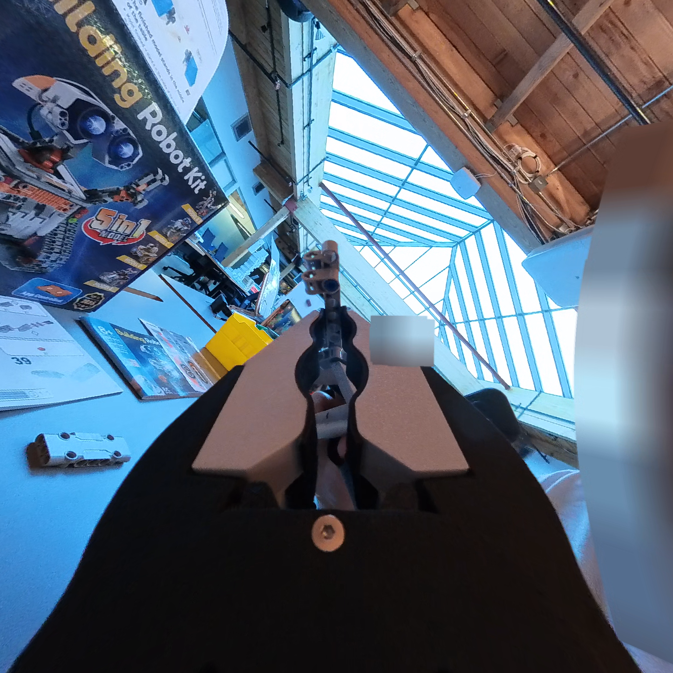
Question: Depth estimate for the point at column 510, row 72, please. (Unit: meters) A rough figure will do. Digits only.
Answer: 2.2

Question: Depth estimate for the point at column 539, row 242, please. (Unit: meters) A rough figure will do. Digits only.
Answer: 2.4

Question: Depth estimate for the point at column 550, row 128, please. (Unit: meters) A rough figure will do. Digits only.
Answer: 2.3

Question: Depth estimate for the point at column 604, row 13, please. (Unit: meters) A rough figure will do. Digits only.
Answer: 1.7

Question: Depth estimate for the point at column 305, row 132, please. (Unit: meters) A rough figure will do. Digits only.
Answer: 5.0

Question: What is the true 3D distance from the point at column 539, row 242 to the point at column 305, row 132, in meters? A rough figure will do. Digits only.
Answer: 4.4

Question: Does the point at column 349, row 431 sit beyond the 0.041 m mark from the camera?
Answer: Yes.

